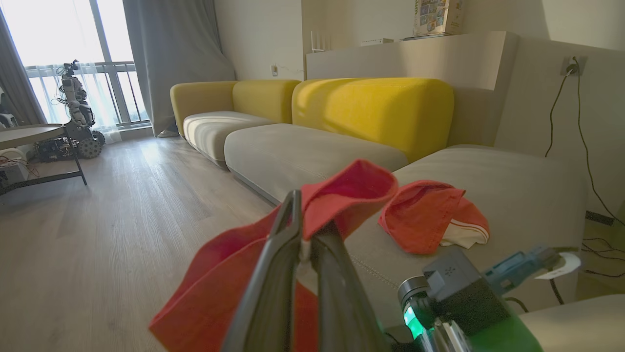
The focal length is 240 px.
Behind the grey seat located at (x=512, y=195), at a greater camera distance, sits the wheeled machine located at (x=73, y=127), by 1677 millimeters.
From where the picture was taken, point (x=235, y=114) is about 2301 millimeters away.
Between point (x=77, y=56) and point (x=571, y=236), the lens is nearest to point (x=571, y=236).
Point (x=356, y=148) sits 1134 millimeters from the camera.
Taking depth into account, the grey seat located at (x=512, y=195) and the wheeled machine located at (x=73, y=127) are 3436 millimeters apart.
